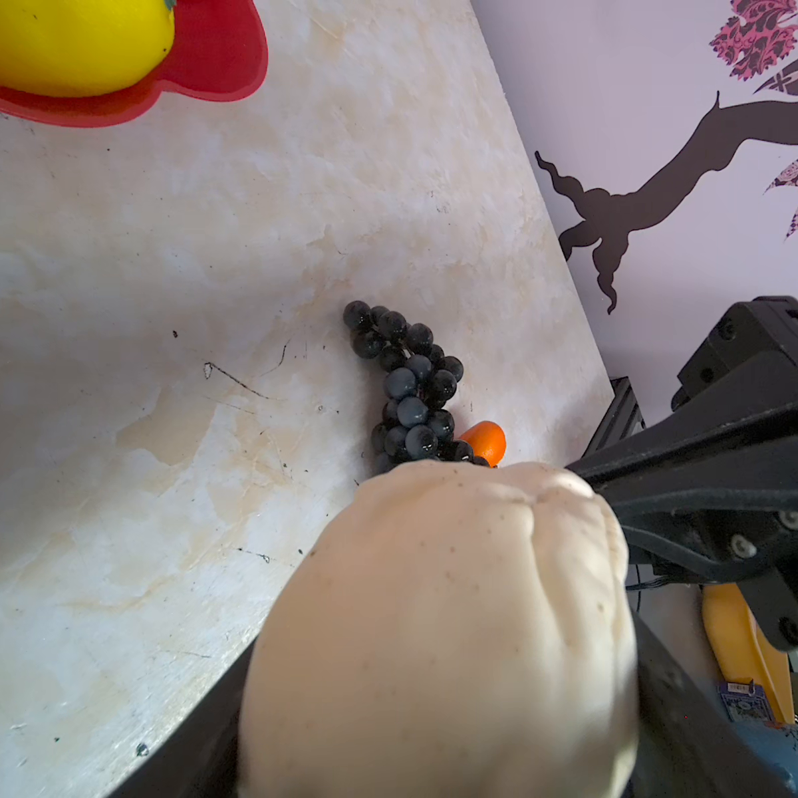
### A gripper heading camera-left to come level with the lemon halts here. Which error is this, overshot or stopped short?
Stopped short.

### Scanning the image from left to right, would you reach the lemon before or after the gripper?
Before.

